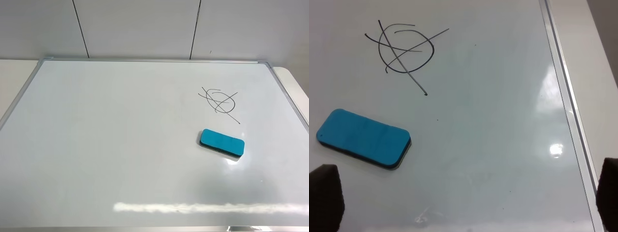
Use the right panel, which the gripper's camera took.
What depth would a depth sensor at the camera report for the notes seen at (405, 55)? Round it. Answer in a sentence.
The camera sees the notes seen at (405, 55) at a depth of 48cm.
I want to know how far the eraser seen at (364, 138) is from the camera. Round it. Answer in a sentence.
From the viewpoint of this photo, the eraser seen at (364, 138) is 38cm away.
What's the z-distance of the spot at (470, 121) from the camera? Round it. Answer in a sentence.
Relative to the camera, the spot at (470, 121) sits at a depth of 43cm.
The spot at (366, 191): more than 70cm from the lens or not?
No
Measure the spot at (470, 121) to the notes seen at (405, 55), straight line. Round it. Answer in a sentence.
The direct distance between the spot at (470, 121) and the notes seen at (405, 55) works out to 16cm.
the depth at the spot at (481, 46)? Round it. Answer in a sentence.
From where the picture was taken, the spot at (481, 46) is about 50cm away.
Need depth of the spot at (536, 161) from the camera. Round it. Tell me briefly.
From the lens, the spot at (536, 161) is about 40cm away.
